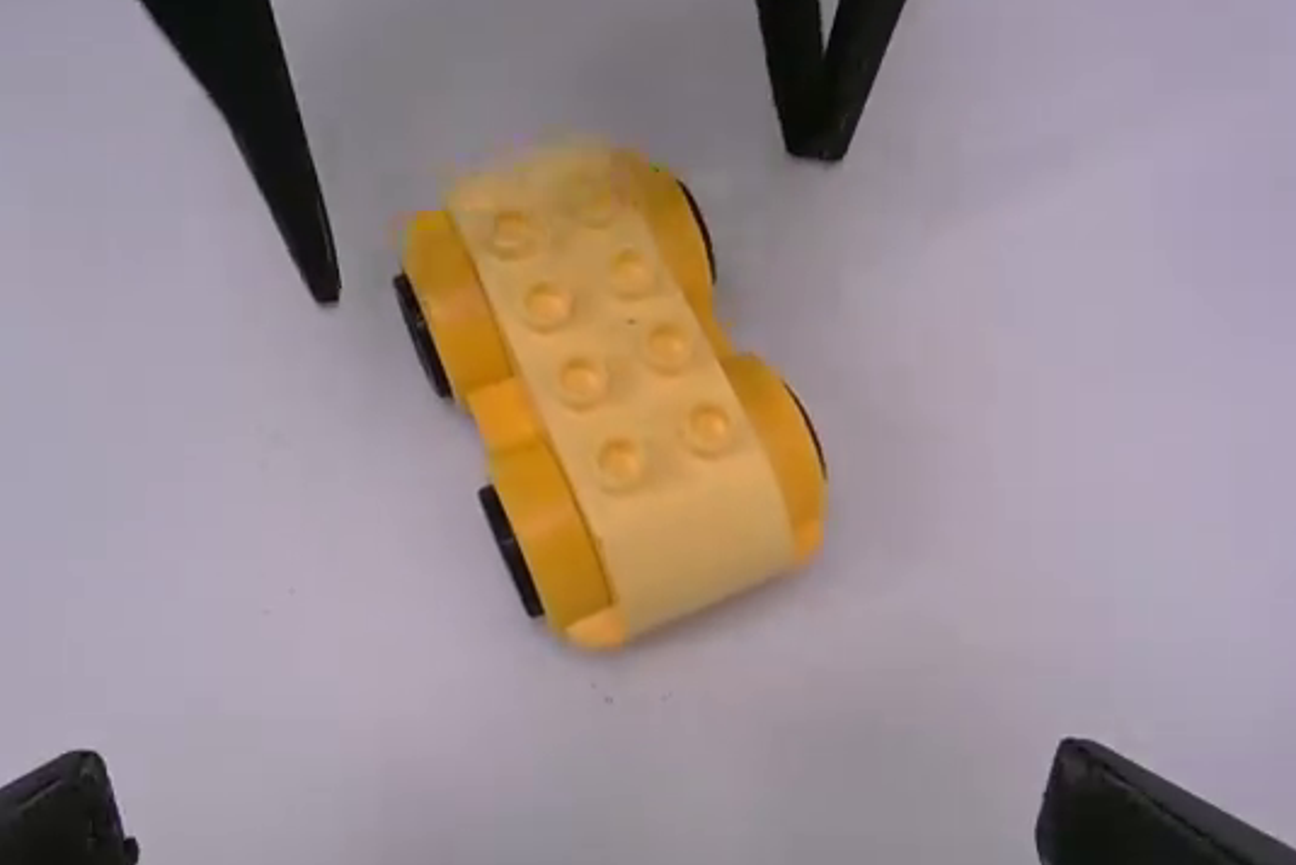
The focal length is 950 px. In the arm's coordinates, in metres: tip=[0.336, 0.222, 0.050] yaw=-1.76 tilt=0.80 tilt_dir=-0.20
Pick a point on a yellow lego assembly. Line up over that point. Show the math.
Yellow lego assembly: pixel (655, 490)
Going straight down, the gripper lands at: (577, 802)
Error right in the picture: about 0.013 m
Error up in the picture: about 0.048 m
Picture right, in the arm's axes = (cos(yaw), sin(yaw)) = (cos(-1.76), sin(-1.76)) = (-0.188, -0.982)
Picture up, in the arm's axes = (-sin(yaw), cos(yaw)) = (0.982, -0.188)
Move = error right * picture right + error up * picture up = 0.013 * (-0.188, -0.982) + 0.048 * (0.982, -0.188) = (0.045, -0.022) m
New position = tip + move = (0.336, 0.222) + (0.045, -0.022) = (0.381, 0.200) m
Length of the move = sqrt(0.045^2 + (-0.022)^2) = 0.050 m
Already lined up (within 0.02 m)? 0.050 >= 0.02, so no
